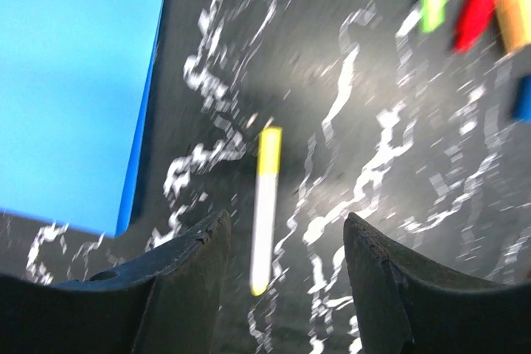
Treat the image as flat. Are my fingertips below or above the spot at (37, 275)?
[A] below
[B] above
B
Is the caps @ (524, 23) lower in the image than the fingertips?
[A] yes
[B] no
B
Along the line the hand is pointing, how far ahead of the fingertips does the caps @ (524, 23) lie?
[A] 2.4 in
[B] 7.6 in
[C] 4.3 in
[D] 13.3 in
C
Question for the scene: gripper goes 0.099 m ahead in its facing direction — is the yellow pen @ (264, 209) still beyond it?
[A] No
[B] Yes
A
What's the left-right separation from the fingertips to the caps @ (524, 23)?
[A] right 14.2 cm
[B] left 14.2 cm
A
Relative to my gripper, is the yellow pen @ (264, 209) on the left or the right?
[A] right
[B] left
B
